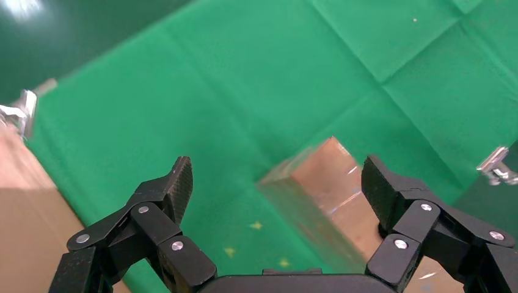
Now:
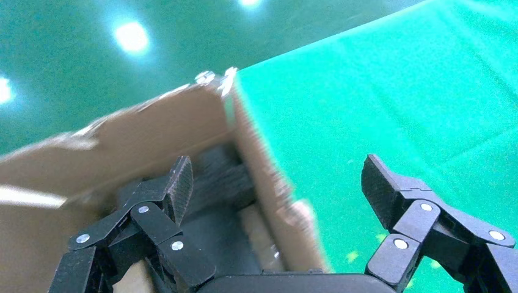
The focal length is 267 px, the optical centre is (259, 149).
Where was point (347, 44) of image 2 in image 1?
[168, 35]
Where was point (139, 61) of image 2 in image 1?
out of view
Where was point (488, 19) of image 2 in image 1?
out of view
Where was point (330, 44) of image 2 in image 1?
[147, 39]
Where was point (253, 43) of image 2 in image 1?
[47, 53]
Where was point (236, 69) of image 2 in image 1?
[30, 93]
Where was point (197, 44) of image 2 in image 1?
out of view
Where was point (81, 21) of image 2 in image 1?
out of view
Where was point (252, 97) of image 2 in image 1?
[59, 127]
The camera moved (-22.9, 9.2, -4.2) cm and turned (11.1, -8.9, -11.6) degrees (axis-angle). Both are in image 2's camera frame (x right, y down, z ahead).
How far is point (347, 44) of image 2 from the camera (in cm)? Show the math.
Same point in image 1: (168, 35)
Lens distortion: small
Without the rotation = (168, 35) rotated by (-11.1, 8.9, 11.6) degrees = (234, 84)
Parallax in x = 234 - 347 = -113 px
Pixels from centre = 234 - 259 = -25 px
Depth = (focal length * move right - pixels from centre * move ahead) / parallax = (267 * (-22.9) - (-25) * (-4.2)) / (-113) = (-6114.3 - 105) / (-113) = -6219.3 / (-113) = 55.0 cm
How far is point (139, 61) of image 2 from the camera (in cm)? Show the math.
Same point in image 1: out of view, so can't triangulate
Estimated depth ≈ 52.3 cm
